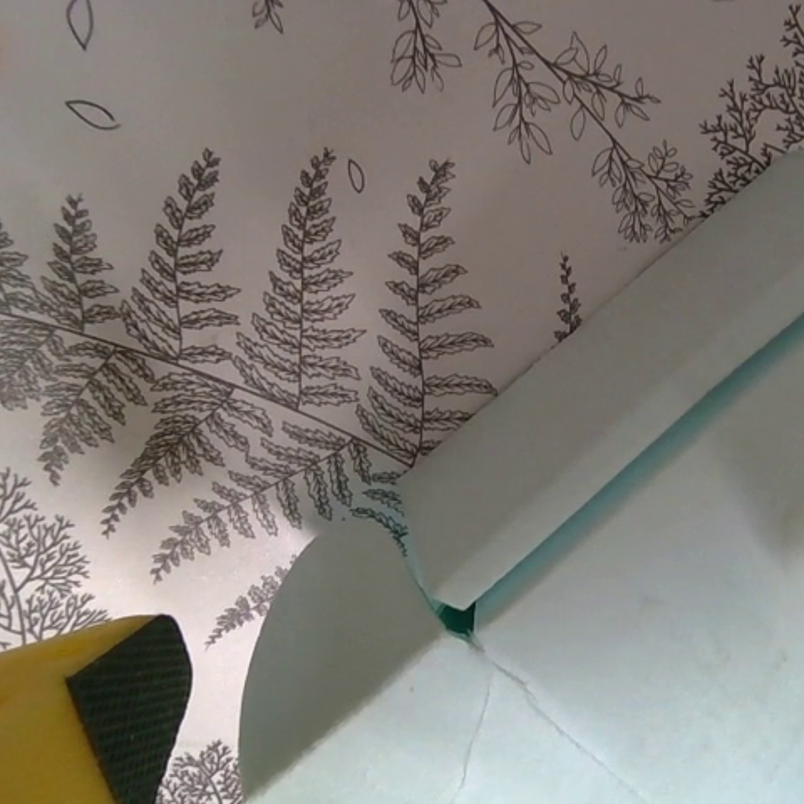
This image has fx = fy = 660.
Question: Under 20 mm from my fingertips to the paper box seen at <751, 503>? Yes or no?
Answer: no

